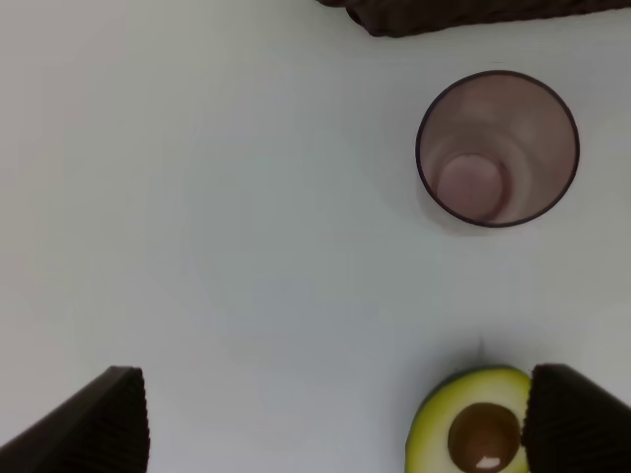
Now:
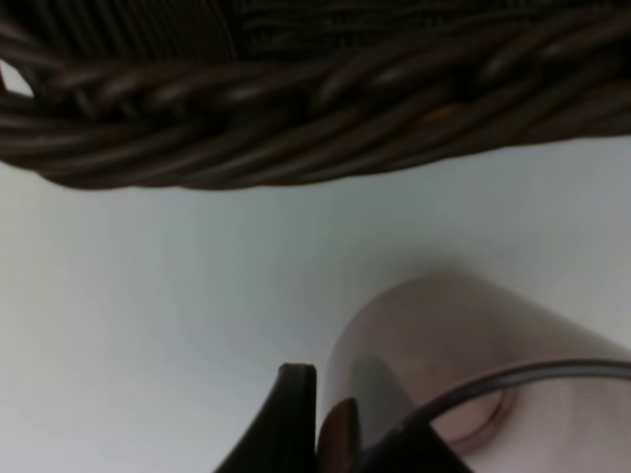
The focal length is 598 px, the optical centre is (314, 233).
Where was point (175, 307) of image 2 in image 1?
[320, 122]
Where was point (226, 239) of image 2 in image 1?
[345, 89]
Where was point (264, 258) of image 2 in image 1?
[363, 98]
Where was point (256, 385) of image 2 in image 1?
[358, 159]
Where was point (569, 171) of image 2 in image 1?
[510, 53]
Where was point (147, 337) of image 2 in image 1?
[306, 137]
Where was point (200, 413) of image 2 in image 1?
[331, 173]
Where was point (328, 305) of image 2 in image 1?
[394, 120]
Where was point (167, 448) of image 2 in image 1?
[314, 190]
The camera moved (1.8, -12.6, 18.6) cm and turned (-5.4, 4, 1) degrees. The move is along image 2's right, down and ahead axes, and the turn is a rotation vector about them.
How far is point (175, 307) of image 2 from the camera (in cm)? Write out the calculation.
Match in image 1: (320, 122)
Lens distortion: small
Without the rotation = (320, 122) rotated by (5.4, -4, -1) degrees = (275, 62)
Shift in y = 62 - 307 = -245 px
Pixels from centre = 62 - 233 = -171 px
Depth = (focal length × move down - pixels from centre × move ahead) / shift = (598 × (-12.6) - (-171) × 18.6) / (-245) = (-7534.8 - (-3180.6)) / (-245) = -4354.2 / (-245) = 17.8 cm
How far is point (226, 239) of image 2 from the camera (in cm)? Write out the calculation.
Match in image 1: (345, 89)
Lens distortion: small
Without the rotation = (345, 89) rotated by (5.4, -4, -1) degrees = (300, 28)
Shift in y = 28 - 239 = -211 px
Pixels from centre = 28 - 233 = -205 px
Depth = (focal length × move down - pixels from centre × move ahead) / shift = (598 × (-12.6) - (-205) × 18.6) / (-211) = (-7534.8 - (-3813)) / (-211) = -3721.8 / (-211) = 17.6 cm
